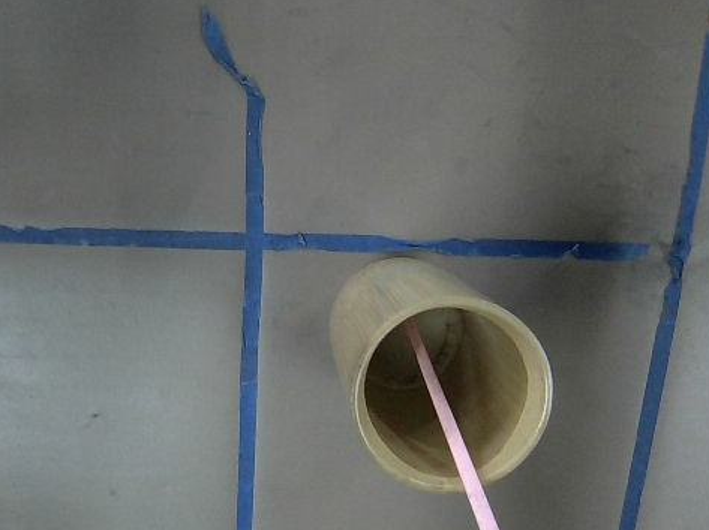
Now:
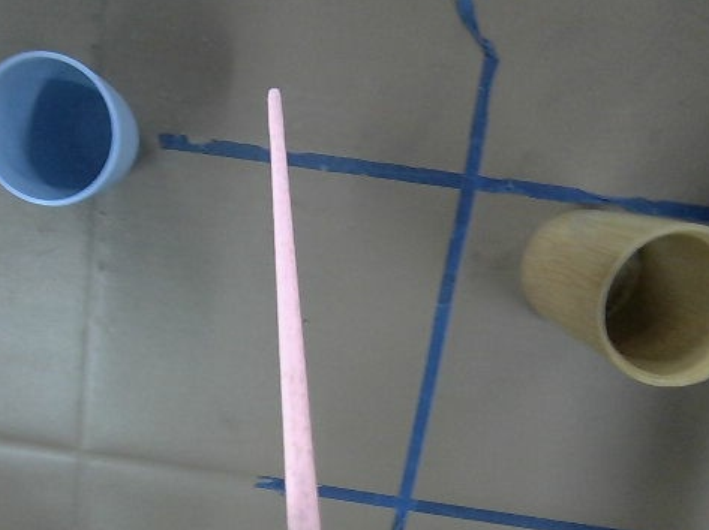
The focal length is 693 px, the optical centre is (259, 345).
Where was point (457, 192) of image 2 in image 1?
[243, 254]
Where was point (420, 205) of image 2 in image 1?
[202, 273]
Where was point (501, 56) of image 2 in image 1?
[266, 93]
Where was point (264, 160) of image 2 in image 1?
[15, 241]
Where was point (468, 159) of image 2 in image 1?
[248, 215]
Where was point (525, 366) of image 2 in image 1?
[353, 442]
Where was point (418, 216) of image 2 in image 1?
[203, 285]
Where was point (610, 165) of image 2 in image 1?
[413, 206]
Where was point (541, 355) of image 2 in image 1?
hidden
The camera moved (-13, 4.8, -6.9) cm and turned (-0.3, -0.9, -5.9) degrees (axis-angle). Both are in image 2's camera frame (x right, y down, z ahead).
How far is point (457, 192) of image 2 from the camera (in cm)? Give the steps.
Match in image 1: (243, 254)
Lens distortion: small
Corrected for the turn = (243, 254) rotated by (0.3, 0.9, 5.9) degrees = (263, 250)
Shift in x = 263 − 457 = -194 px
Pixels from centre = 263 − 259 = 4 px
Depth = (focal length × move right − pixels from centre × move ahead) ÷ shift = (693 × (-13) − 4 × (-6.9)) ÷ (-194) = (-9009 − (-27.6)) ÷ (-194) = -8981.4 ÷ (-194) = 46.3 cm
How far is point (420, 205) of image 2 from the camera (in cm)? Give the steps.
Match in image 1: (202, 273)
Lens distortion: small
Corrected for the turn = (202, 273) rotated by (0.3, 0.9, 5.9) degrees = (221, 264)
Shift in x = 221 − 420 = -199 px
Pixels from centre = 221 − 259 = -38 px
Depth = (focal length × move right − pixels from centre × move ahead) ÷ shift = (693 × (-13) − (-38) × (-6.9)) ÷ (-199) = (-9009 − 262.2) ÷ (-199) = -9271.2 ÷ (-199) = 46.6 cm
